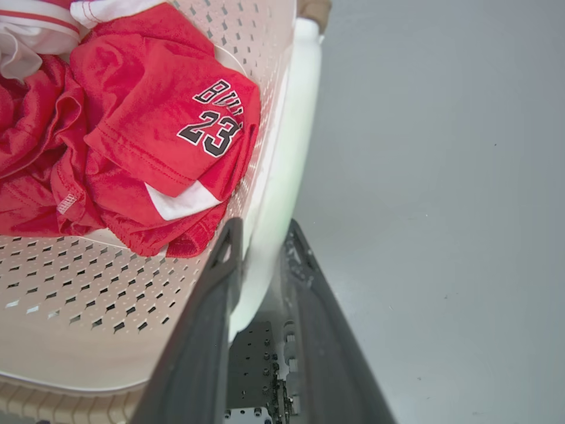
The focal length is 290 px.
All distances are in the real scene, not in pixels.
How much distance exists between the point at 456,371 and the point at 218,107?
1.572 feet

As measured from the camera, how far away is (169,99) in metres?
0.204

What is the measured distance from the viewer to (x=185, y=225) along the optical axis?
0.733ft

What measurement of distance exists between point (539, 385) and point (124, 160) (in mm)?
624

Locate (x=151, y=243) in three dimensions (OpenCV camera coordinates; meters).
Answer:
(-0.103, 0.025, 0.219)

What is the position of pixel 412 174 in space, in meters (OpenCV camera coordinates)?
(0.165, -0.048, 0.385)

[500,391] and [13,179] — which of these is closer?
[13,179]

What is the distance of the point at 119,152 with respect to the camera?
19.2cm

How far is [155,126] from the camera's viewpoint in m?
0.198

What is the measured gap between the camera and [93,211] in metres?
0.217

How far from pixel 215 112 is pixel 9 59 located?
154 millimetres

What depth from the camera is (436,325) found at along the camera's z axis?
1.368 ft

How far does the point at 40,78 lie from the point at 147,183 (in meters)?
0.121

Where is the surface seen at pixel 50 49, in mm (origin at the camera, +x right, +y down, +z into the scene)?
(-184, -130, 206)

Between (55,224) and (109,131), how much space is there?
10.6 centimetres

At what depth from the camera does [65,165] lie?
0.202 m

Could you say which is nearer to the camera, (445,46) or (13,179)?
(13,179)

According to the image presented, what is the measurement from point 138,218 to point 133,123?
7.0 cm

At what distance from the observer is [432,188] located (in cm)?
38.9

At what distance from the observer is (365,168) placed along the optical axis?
15.03 inches

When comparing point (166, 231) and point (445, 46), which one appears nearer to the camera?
point (166, 231)
